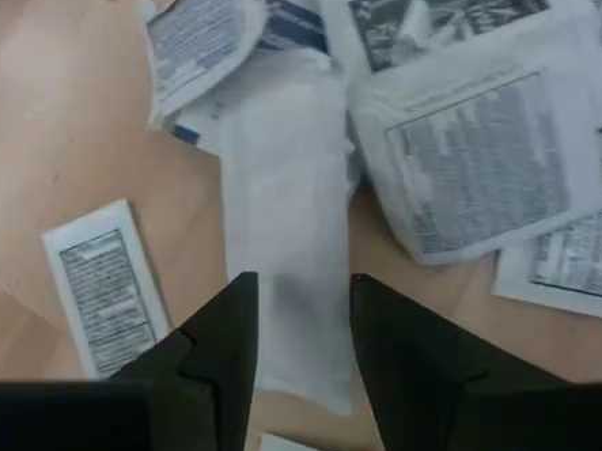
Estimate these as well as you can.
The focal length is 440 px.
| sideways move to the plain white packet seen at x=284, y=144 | 0.005 metres to the left |
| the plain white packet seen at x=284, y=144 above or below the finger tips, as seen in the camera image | above |
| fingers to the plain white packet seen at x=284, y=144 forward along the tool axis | 0.015 metres |
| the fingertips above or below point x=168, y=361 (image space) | above |
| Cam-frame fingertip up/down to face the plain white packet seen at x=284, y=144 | up |
